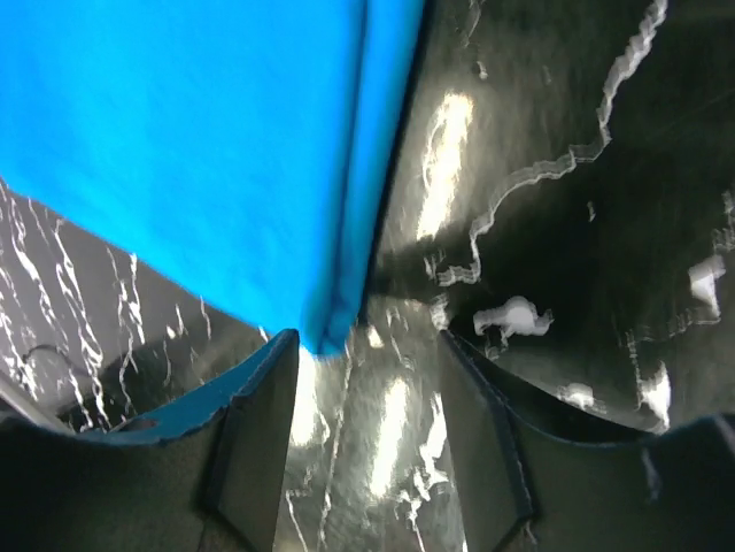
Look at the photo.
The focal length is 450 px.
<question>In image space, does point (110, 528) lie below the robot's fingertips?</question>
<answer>Yes.</answer>
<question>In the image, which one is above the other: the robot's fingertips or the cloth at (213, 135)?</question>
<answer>In the image, the cloth at (213, 135) is above the robot's fingertips.</answer>
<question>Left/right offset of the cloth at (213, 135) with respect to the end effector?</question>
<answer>From here, 5.5 cm to the left.</answer>
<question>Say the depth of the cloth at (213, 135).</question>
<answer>I'd say 16.0 cm.</answer>
